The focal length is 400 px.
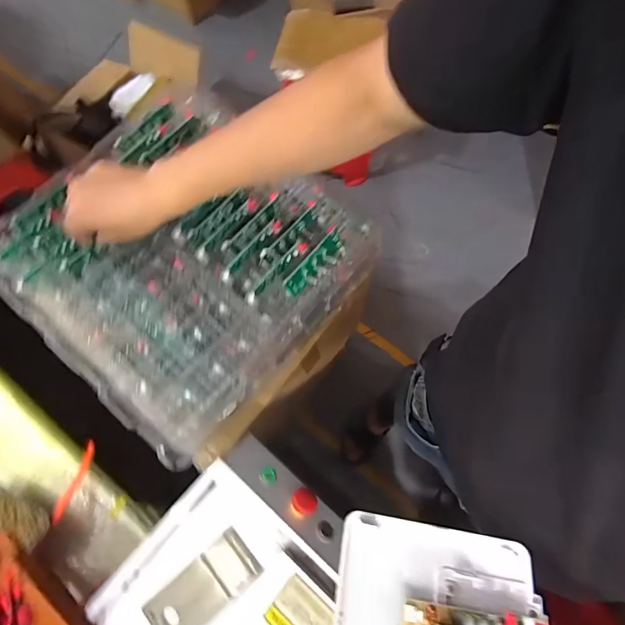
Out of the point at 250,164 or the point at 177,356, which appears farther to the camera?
the point at 177,356

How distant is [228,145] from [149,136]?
0.238 meters

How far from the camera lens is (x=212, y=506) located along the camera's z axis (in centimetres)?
44.2

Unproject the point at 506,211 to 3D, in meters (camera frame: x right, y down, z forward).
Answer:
(0.714, -0.370, 1.484)

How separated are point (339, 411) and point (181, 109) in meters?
1.275

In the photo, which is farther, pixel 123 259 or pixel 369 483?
pixel 369 483

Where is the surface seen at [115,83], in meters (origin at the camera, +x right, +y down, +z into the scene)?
(-0.716, -0.830, 1.460)

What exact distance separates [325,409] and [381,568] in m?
1.064

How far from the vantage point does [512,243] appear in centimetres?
147.4

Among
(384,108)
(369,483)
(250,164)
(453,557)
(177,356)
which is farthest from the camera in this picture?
(369,483)

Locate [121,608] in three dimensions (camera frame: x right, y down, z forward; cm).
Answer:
(-19.9, 30.9, 41.8)

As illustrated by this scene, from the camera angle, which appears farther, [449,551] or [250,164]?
[250,164]

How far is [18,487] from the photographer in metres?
0.573

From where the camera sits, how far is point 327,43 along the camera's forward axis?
4.331ft

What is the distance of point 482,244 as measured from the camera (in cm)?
150.3

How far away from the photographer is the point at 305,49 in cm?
132.5

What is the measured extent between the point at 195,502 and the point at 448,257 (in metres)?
1.312

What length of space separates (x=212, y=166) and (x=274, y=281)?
0.530 ft

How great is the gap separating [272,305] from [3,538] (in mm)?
386

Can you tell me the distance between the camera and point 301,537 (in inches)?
17.11

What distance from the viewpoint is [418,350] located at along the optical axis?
1.441m

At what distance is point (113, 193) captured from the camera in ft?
1.417

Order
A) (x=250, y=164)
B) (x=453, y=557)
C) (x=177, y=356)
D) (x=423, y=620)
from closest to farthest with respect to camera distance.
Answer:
(x=423, y=620), (x=453, y=557), (x=250, y=164), (x=177, y=356)
